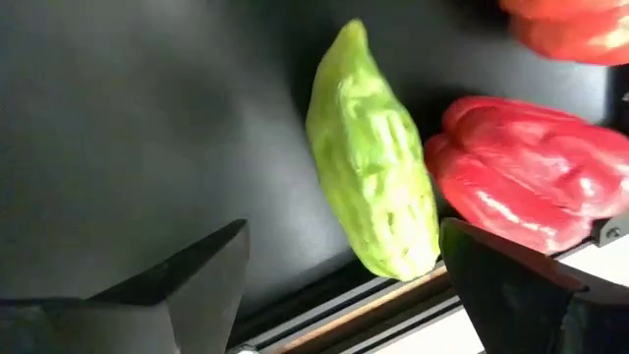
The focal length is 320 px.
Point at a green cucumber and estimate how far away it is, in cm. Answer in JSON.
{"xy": [373, 187], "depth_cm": 12.8}
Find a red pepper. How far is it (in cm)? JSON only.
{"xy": [532, 192], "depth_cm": 14.2}
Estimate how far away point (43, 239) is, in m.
0.16
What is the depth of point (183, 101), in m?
0.14
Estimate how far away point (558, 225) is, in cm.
14.6
